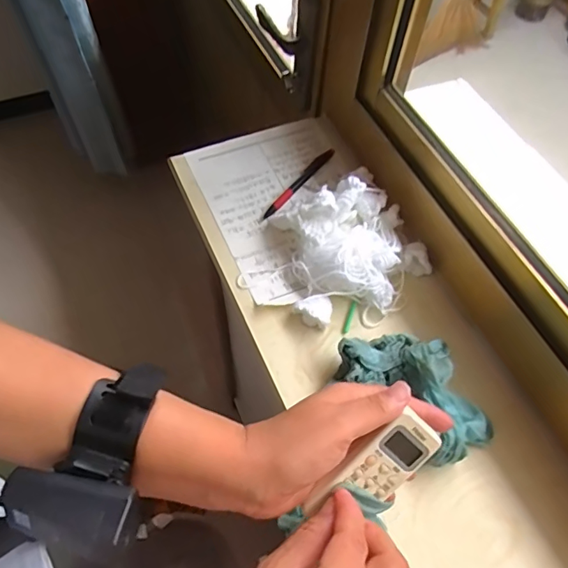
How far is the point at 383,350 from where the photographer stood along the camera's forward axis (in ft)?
1.55

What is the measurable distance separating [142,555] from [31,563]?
0.66 metres

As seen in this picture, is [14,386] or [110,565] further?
[110,565]

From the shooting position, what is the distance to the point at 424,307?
53.5cm

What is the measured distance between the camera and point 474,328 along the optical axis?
540 mm

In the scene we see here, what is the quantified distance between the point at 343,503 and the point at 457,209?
1.385ft

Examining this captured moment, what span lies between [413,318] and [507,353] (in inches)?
4.33

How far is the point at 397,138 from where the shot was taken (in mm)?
582

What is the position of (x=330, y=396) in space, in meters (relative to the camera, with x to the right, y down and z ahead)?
(0.030, 0.070, 0.302)

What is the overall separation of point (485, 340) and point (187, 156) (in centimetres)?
42.2

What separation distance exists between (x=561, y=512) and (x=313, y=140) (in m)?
0.50

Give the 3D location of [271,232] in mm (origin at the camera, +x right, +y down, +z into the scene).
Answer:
(-15, -61, 567)

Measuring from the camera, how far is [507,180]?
0.73 meters

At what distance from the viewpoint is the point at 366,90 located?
1.833ft

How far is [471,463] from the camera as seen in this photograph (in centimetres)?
44.9

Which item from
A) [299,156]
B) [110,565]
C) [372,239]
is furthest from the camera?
[110,565]

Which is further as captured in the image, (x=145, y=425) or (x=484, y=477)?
(x=484, y=477)

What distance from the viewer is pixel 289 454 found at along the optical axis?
0.27 metres

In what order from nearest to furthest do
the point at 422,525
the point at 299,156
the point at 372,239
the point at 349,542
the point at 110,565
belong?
1. the point at 349,542
2. the point at 422,525
3. the point at 372,239
4. the point at 299,156
5. the point at 110,565

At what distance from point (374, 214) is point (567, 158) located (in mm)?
2108

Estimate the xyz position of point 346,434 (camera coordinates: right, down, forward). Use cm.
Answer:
(3.7, 8.8, 28.2)

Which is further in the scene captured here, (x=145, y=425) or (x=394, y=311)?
(x=394, y=311)

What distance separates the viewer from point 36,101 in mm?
1770
